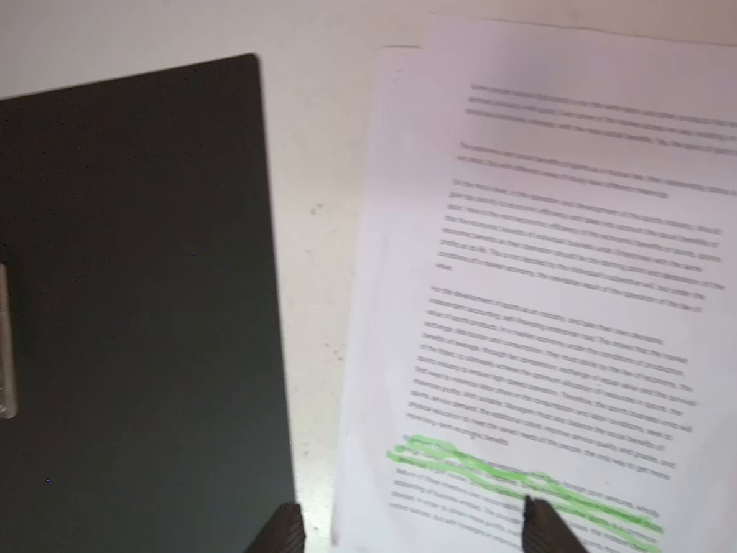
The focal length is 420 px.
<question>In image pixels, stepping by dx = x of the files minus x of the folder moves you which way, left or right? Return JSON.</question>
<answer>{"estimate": "right"}</answer>
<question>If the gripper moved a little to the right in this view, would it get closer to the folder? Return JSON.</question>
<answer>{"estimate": "no"}</answer>
